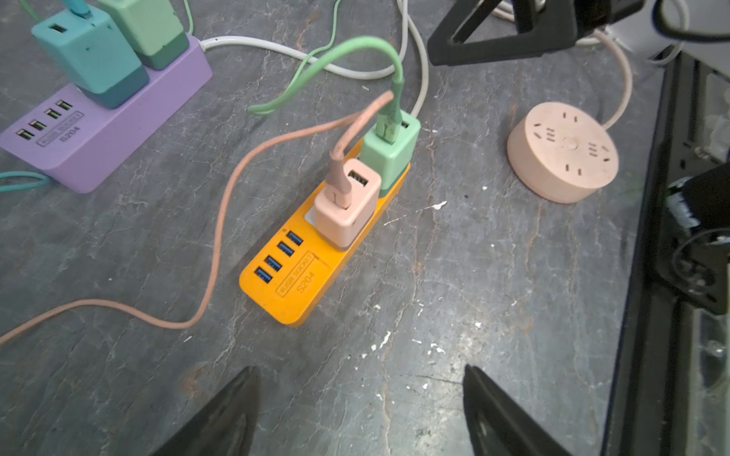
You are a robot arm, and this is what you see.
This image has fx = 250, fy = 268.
If the camera photo were rotated 360 degrees, which side of the orange power strip at (287, 277) would the green charger at (145, 19) appear on: left or right?
Answer: left
Printed on a clear overhead transparency and flipped over, which side of the orange power strip at (287, 277) would the green charger at (145, 19) show up on, left or right?
Answer: right
